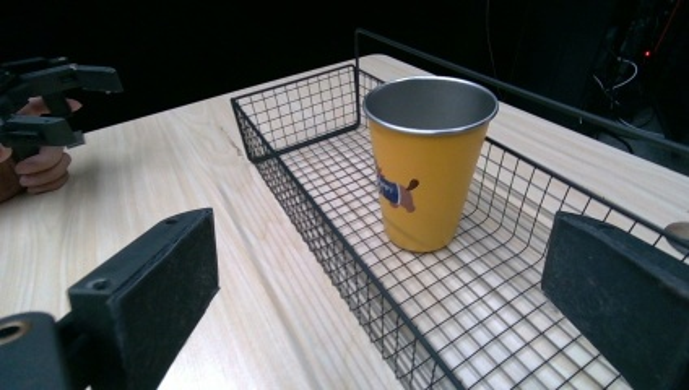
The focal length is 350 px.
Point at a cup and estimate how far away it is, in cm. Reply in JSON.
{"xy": [426, 163], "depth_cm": 21.3}
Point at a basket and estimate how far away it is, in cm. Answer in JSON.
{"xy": [296, 104], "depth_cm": 51.6}
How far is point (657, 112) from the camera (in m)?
1.533
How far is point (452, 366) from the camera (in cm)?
21.0
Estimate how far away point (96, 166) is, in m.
0.423
